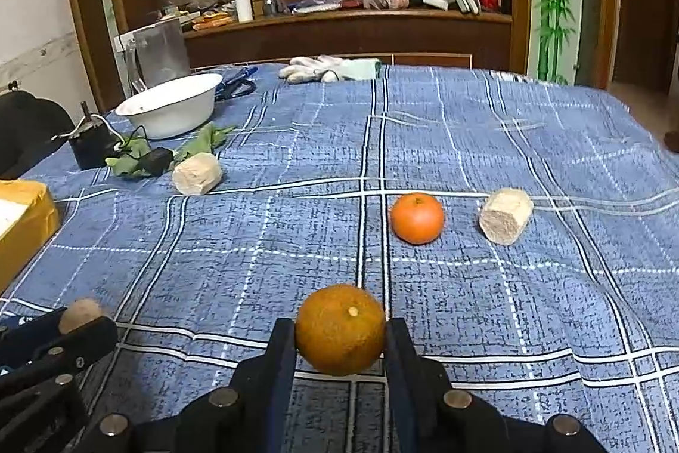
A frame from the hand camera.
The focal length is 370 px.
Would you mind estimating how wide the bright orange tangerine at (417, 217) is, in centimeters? 3.6 centimeters
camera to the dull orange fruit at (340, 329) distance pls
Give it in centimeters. Depth: 11.0 centimeters.
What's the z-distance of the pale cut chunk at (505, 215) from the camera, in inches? Roughly 8.4 inches.
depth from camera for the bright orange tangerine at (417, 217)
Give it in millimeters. The bright orange tangerine at (417, 217) sits about 223 millimeters away.
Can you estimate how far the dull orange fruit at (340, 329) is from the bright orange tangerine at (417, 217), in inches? My estimate is 5.1 inches.
